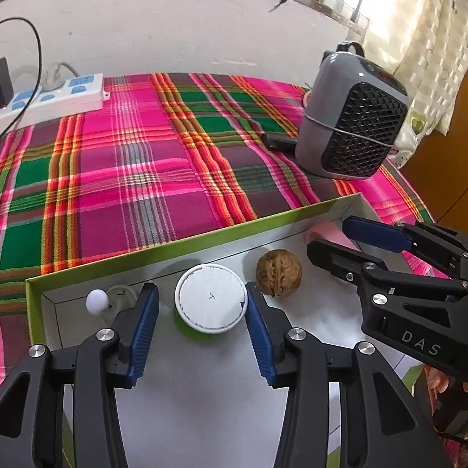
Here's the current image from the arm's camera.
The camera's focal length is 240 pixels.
**Which side of centre would the white power strip appear on in a copy of this photo wrongly mirrored left-to-right twice, left or right?
(A) left
(B) right**
(A)

**Suppose you stand behind the camera facing the same way. Which shoulder, left or right, is the white power strip closer to?
(A) left
(B) right**
(A)

**Would the shallow green-edged box at (x=107, y=262) appear on the left or right if this photo were shown unmirrored?
(A) right
(B) left**
(B)

